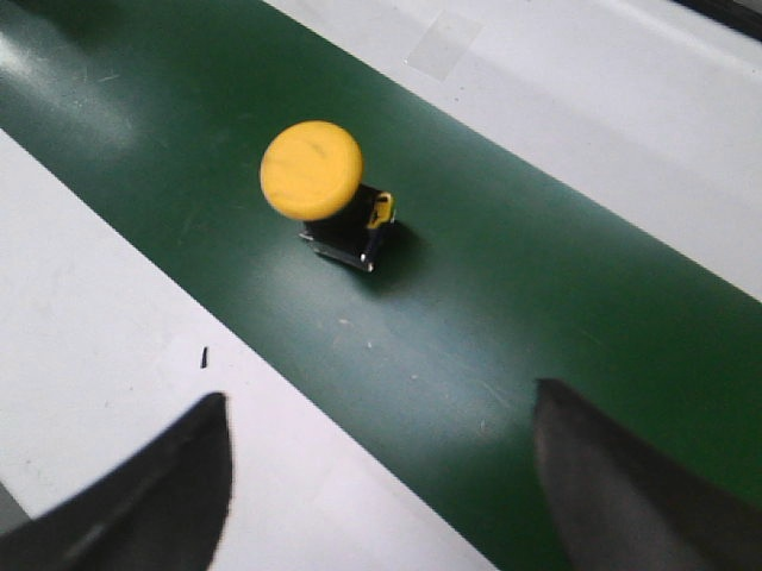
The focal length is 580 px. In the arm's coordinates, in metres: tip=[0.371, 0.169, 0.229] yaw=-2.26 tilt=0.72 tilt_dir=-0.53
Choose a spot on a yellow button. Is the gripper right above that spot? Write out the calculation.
Yellow button: at (311, 171)
Where the gripper would land: (437, 461)
Offset right in the image ~ -0.031 m
Offset up in the image ~ 0.088 m
Image right, in the arm's axes = (cos(yaw), sin(yaw)) = (cos(-2.26), sin(-2.26)) = (-0.636, -0.772)
Image up, in the arm's axes = (-sin(yaw), cos(yaw)) = (0.772, -0.636)
Move = offset right * image right + offset up * image up = -0.031 * (-0.636, -0.772) + 0.088 * (0.772, -0.636) = (0.088, -0.032) m
Goal = tip + move = (0.371, 0.169) + (0.088, -0.032) = (0.459, 0.137) m
Length of the move = sqrt(0.088**2 + (-0.032)**2) = 0.094 m
Lined up (within 0.02 m)? 0.094 >= 0.02, so no
